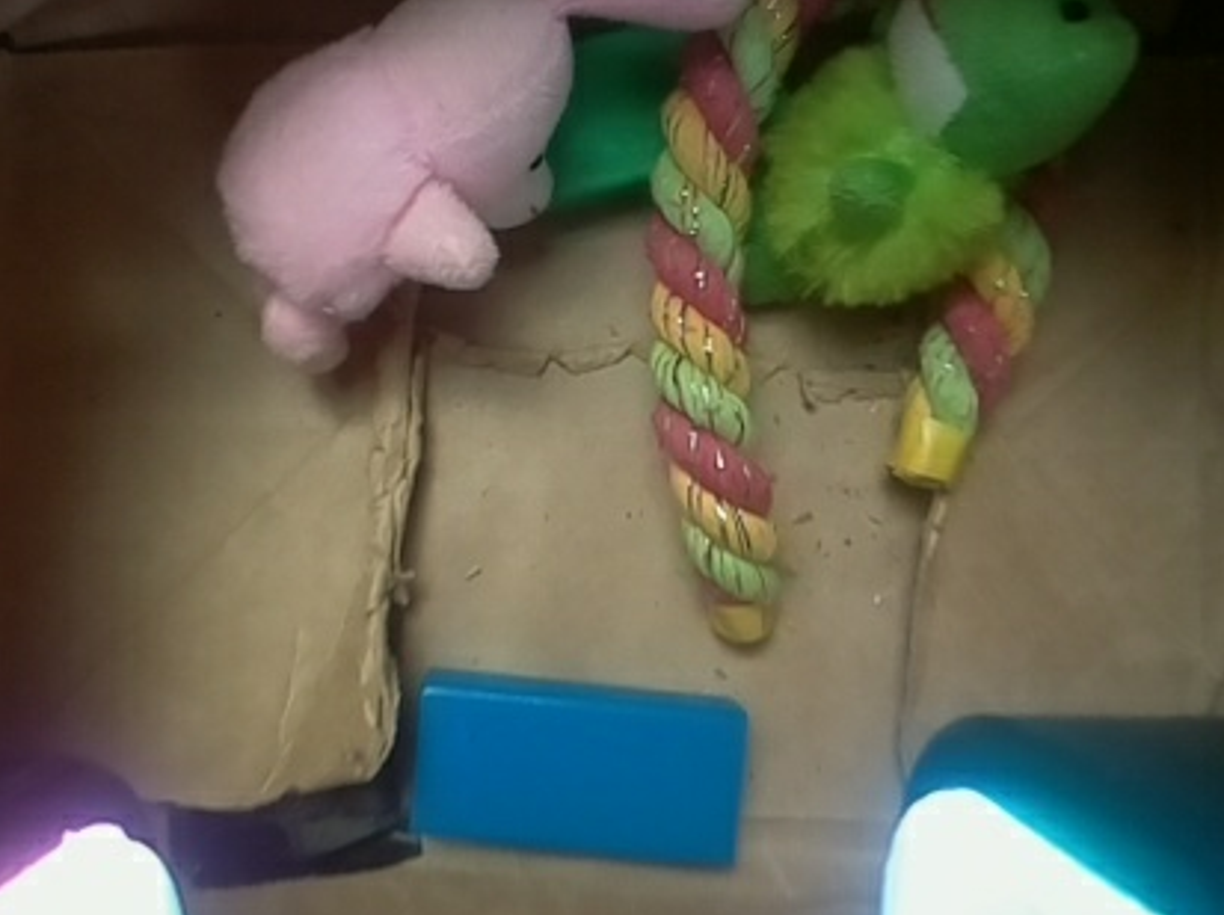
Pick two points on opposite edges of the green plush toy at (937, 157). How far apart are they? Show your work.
True span ≈ 4.0 cm
Edges: (836, 57), (1004, 224)
Span in pixels = √((1004 − 836)² + (224 − 57)²) = 237 px
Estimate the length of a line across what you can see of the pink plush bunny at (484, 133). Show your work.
True span ≈ 4.2 cm
Edges: (402, 5), (535, 211)
Span in pixels = √((535 − 402)² + (211 − 5)²) = 245 px
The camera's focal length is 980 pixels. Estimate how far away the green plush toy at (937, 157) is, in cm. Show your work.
Distance from the camera = focal length × true span ÷ span in pixels = 980 × 4.0 ÷ 237 = 16.5 cm
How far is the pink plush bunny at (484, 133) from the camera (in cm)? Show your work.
Distance from the camera = focal length × true span ÷ span in pixels = 980 × 4.2 ÷ 245 = 16.8 cm
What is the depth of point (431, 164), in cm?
15.7
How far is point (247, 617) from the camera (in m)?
0.202
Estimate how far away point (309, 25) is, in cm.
20.2
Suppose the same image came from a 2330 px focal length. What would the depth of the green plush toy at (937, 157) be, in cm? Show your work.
Distance from the camera = focal length × true span ÷ span in pixels = 2330 × 4.0 ÷ 237 = 39.3 cm
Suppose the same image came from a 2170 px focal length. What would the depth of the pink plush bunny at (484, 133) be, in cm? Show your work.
Distance from the camera = focal length × true span ÷ span in pixels = 2170 × 4.2 ÷ 245 = 37.2 cm
